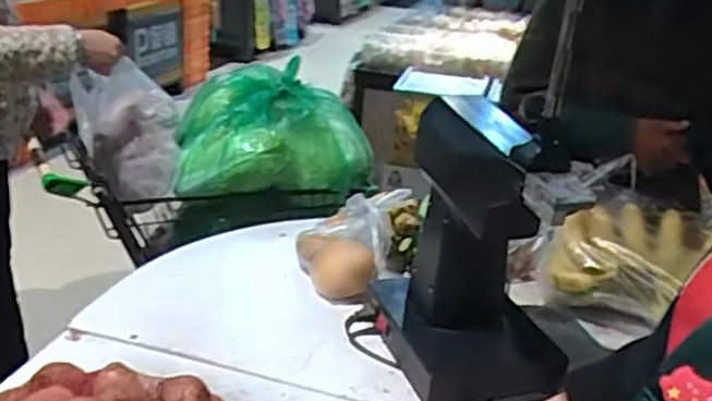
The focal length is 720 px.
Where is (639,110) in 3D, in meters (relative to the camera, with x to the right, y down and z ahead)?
(0.494, -0.157, 1.279)

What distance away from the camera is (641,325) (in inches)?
43.93

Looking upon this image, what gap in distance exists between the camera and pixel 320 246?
3.851 ft

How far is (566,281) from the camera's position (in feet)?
3.779

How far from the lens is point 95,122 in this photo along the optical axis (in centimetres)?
151.3

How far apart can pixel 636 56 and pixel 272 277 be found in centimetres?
72.8

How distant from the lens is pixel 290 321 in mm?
1161

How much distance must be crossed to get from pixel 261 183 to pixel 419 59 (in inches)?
47.61

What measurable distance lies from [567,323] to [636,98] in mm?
413

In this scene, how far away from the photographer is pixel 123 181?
4.922ft

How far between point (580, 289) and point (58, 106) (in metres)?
1.426

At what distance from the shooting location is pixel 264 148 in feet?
4.916

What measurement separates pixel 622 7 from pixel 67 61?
3.302 feet

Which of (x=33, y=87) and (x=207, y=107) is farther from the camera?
(x=207, y=107)

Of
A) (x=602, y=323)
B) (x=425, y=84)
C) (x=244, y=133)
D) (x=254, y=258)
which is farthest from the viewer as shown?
(x=425, y=84)

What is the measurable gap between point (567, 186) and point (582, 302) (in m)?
0.427

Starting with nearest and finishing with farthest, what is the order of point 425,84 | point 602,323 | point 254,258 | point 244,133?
1. point 602,323
2. point 254,258
3. point 244,133
4. point 425,84

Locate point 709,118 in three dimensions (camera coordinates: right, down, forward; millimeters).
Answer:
(650, -151, 1351)

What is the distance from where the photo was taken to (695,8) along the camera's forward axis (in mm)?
1303

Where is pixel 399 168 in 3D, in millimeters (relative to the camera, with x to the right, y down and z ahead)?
(171, -126, 2851)

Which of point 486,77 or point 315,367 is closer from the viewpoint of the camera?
point 315,367

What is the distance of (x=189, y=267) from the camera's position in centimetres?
122.8

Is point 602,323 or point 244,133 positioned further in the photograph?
point 244,133
